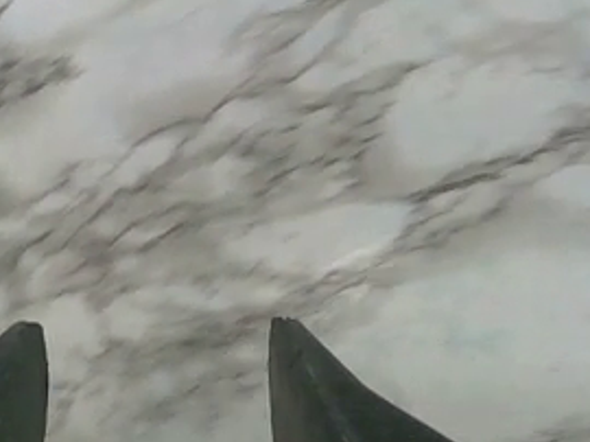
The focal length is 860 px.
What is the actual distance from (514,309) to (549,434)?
0.04 m

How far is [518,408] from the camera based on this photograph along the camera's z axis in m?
0.32

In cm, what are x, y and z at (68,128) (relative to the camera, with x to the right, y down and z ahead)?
(-10.3, -4.2, 38.3)

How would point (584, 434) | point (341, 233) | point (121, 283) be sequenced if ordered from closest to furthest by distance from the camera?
point (584, 434), point (341, 233), point (121, 283)

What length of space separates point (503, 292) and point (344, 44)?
11.5 cm

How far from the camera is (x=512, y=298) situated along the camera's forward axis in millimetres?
320

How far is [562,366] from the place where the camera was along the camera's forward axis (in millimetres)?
313

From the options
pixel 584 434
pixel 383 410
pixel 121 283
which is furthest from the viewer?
pixel 121 283

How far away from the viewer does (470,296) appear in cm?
32.5

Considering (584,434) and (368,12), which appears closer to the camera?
(584,434)

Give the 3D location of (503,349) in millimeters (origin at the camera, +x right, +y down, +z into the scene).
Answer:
(74, 46, 319)

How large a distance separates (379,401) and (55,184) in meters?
0.30

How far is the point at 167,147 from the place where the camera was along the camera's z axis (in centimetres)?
36.7

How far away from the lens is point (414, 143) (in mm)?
338

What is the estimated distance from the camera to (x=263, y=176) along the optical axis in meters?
0.35

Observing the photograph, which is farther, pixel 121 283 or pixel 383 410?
pixel 121 283

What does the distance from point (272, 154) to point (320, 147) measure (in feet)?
0.07

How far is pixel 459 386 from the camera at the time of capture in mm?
321

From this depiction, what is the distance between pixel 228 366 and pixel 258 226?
0.06 m

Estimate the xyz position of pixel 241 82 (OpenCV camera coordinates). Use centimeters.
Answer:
(-2.3, -5.8, 36.1)

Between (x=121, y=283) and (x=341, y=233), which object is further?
(x=121, y=283)

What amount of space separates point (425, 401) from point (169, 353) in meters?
0.10

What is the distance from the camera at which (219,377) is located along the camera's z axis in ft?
1.14
